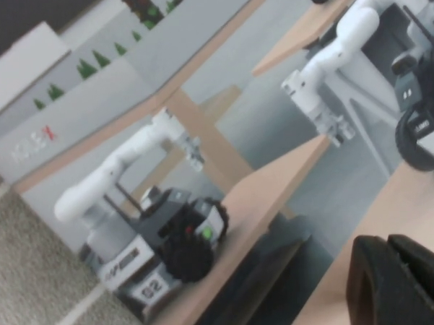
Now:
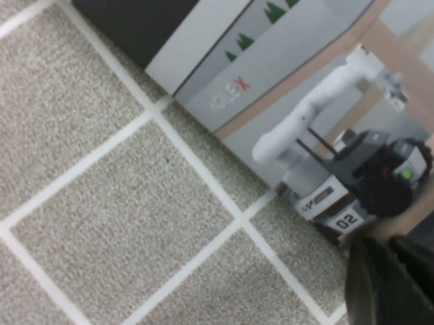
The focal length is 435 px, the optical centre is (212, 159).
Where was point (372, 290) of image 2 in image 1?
on the gripper
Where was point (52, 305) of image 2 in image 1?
out of view
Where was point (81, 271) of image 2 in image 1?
out of view
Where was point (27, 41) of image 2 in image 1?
out of view
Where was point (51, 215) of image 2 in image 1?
out of view
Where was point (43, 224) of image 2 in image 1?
out of view
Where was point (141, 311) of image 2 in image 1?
out of view
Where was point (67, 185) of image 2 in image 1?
out of view
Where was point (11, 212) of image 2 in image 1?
out of view
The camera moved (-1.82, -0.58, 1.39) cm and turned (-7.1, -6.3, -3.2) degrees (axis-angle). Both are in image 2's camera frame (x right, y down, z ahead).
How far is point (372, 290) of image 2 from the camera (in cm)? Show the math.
Match in image 1: it moves with the camera, so can't triangulate
Estimated depth ≈ 8.4 cm
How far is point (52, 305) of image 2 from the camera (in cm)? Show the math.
Match in image 1: out of view, so can't triangulate
Estimated depth ≈ 10.8 cm
